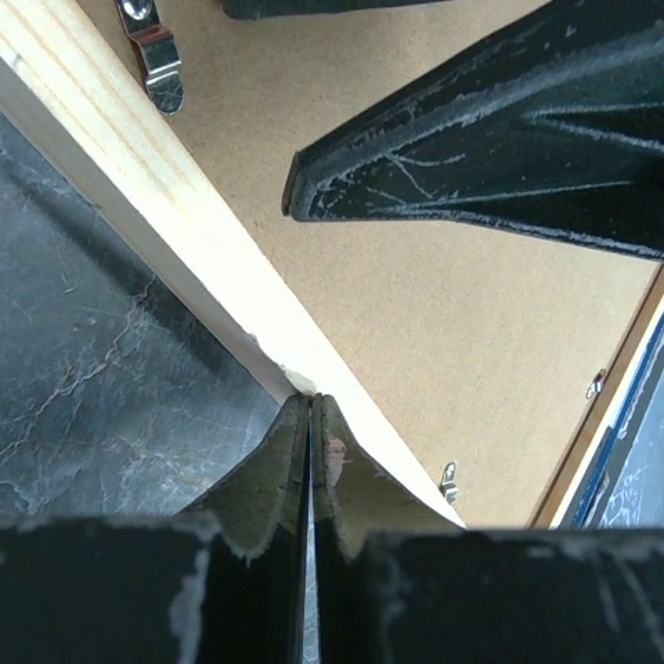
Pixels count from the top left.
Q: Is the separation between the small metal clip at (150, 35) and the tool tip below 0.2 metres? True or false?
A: true
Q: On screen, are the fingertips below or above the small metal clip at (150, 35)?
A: below
